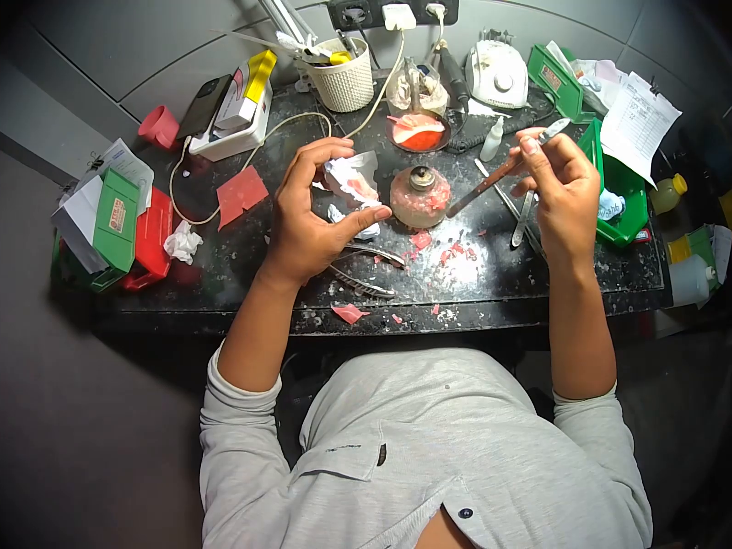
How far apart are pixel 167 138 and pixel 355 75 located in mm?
388

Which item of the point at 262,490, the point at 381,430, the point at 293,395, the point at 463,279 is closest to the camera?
the point at 262,490

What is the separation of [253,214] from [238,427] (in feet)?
1.003

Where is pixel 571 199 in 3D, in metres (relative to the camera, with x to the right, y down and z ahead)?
(0.178, -0.067, 0.190)

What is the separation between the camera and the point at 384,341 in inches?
17.76

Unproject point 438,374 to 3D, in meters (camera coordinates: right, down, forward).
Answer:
(0.088, 0.120, 0.315)

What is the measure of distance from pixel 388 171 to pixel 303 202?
0.183 metres

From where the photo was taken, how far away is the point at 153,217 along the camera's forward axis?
375mm

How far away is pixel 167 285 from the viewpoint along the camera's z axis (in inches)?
15.55

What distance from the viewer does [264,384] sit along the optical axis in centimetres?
31.5

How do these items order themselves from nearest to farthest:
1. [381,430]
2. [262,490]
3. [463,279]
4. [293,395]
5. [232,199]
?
1. [262,490]
2. [381,430]
3. [463,279]
4. [232,199]
5. [293,395]

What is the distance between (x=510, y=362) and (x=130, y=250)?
754mm

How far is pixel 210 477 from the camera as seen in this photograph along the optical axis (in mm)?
229

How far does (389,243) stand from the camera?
0.360 meters

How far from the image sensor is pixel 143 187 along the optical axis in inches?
13.78

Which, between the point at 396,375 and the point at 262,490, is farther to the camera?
the point at 396,375

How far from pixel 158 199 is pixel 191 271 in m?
0.158

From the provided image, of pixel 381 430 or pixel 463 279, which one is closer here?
pixel 381 430

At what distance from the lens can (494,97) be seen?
1.197ft

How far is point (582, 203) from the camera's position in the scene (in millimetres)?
187

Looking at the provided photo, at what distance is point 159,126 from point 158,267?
0.295 m

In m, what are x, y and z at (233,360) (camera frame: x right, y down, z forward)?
(-0.157, 0.100, 0.295)

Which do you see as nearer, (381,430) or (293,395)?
(381,430)
